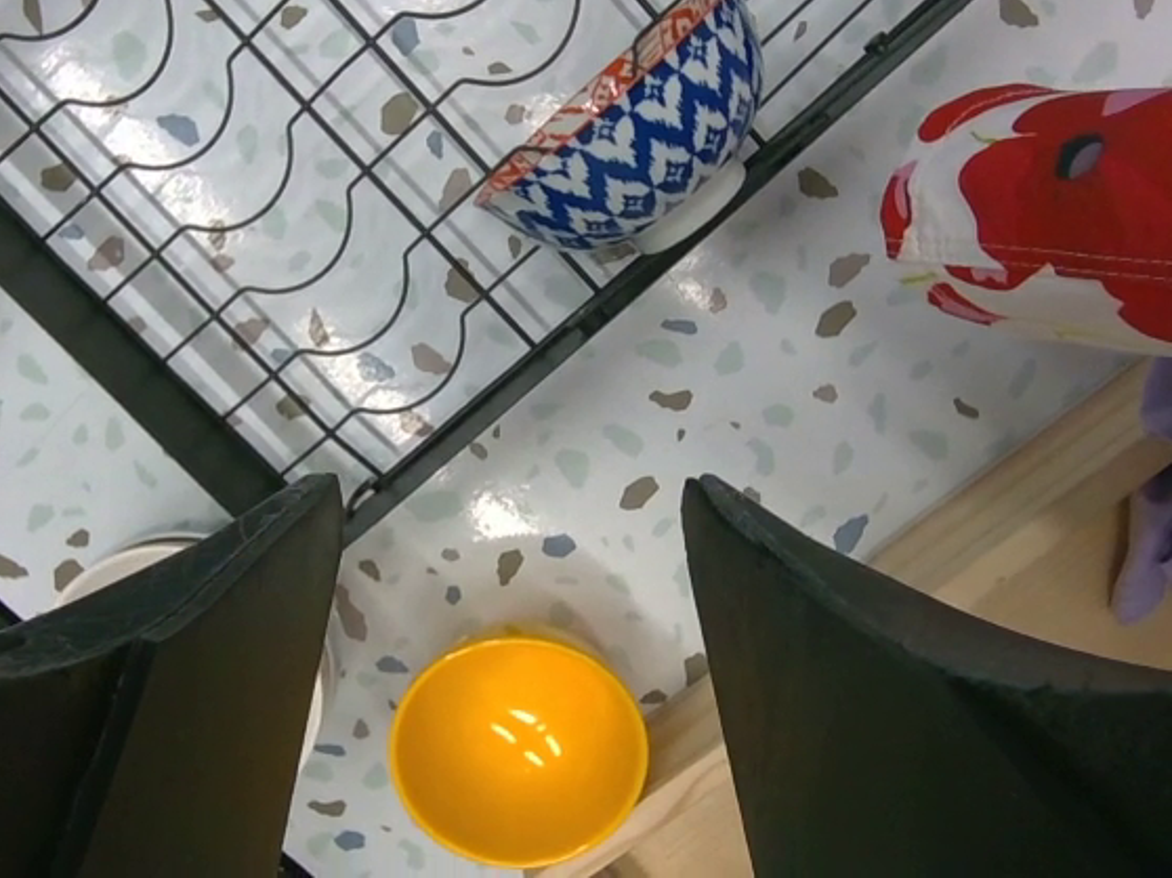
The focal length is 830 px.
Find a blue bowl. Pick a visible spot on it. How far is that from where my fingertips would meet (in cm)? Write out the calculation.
Where the fingertips would meet: at (508, 486), depth ≈ 14.9 cm
Blue bowl: at (610, 173), depth ≈ 25.1 cm
Ahead = object depth - fingertip depth = 25.1 - 14.9 = 10.2 cm
Right of the fingertips ≈ 3.0 cm
Down from the fingertips ≈ -8.3 cm
Total distance = √(ahead² + right² + down²) = √(10.2² + 3.0² + (-8.3)²) = 13.5 cm
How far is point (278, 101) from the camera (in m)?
0.36
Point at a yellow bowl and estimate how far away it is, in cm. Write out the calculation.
Position in the image: (515, 742)
Opposite edges: (389, 750), (645, 750)
Size in pixels = 645 - 389 = 256 px
True size ≈ 11.0 cm
Depth = focal length · true size / size in pixels = 830 · 11.0 / 256 = 35.7 cm
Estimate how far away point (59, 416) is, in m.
0.39
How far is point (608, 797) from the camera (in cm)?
36.4
